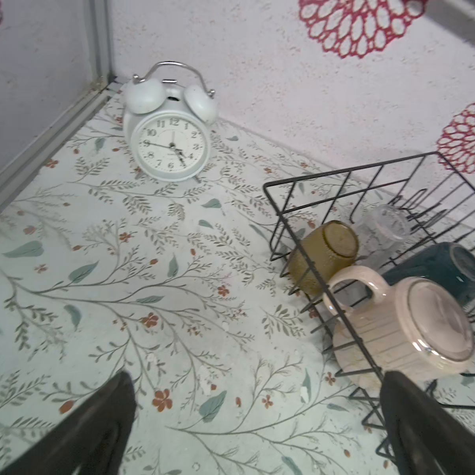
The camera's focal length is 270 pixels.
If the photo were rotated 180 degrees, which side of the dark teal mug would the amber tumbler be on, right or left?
right
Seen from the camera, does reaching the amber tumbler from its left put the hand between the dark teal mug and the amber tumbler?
no
